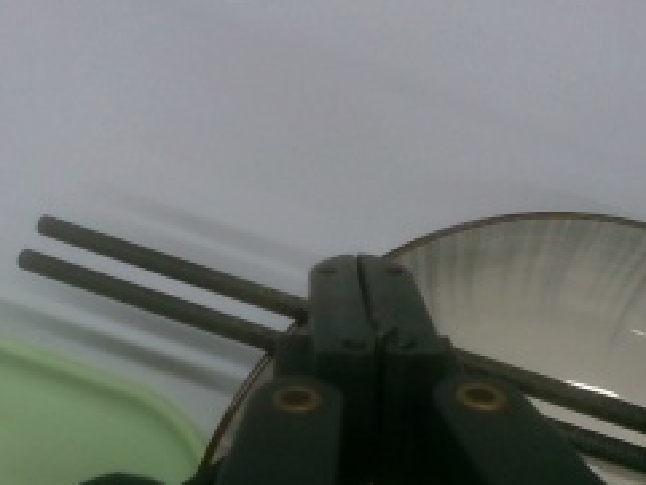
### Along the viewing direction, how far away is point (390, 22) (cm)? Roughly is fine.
It's about 19cm away.

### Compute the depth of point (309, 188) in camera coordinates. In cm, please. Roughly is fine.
About 17cm from the camera.

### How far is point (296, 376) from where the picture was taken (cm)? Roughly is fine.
Roughly 8cm.

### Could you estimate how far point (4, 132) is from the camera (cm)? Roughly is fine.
Close to 16cm.

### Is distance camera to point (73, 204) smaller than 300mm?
yes

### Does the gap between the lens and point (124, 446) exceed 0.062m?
yes

